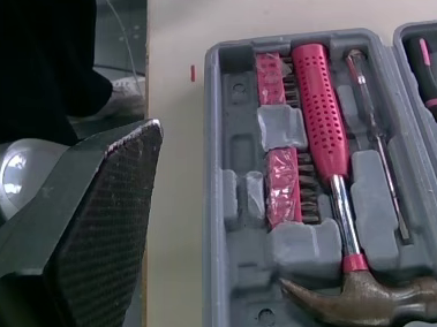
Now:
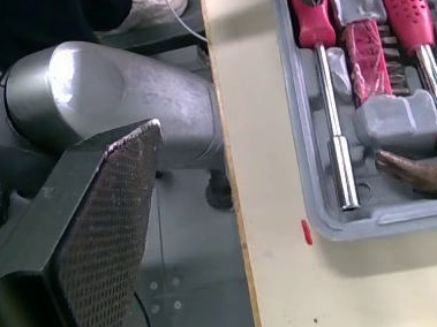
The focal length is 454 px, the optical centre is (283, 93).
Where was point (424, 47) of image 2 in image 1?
[338, 177]
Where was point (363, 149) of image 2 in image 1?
[271, 273]
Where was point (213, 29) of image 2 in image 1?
hidden
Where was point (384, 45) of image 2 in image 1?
[301, 172]
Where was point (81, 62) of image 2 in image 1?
[31, 160]
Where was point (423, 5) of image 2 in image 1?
[341, 136]
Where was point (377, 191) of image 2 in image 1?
[280, 318]
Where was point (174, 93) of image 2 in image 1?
hidden
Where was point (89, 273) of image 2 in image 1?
on the gripper
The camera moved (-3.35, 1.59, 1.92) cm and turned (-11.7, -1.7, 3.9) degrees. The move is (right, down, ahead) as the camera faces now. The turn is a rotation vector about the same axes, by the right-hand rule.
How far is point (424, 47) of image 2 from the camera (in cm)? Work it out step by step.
Same point in image 1: (338, 177)
Lens distortion: small
With the camera's turn undone = (338, 177) rotated by (11.7, 1.7, -3.9) degrees = (353, 79)
Disparity in x = 353 − 424 = -71 px
Pixels from centre = 353 − 283 = 70 px
Depth = (focal length × move right − pixels from centre × move ahead) ÷ disparity = (454 × (-3.35) − 70 × 1.92) ÷ (-71) = (-1520.9 − 134.4) ÷ (-71) = -1655.3 ÷ (-71) = 23.3 cm
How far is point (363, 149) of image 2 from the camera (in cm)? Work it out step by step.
Same point in image 1: (271, 273)
Lens distortion: small
With the camera's turn undone = (271, 273) rotated by (11.7, 1.7, -3.9) degrees = (293, 172)
Disparity in x = 293 − 363 = -70 px
Pixels from centre = 293 − 283 = 10 px
Depth = (focal length × move right − pixels from centre × move ahead) ÷ disparity = (454 × (-3.35) − 10 × 1.92) ÷ (-70) = (-1520.9 − 19.2) ÷ (-70) = -1540.1 ÷ (-70) = 22.0 cm
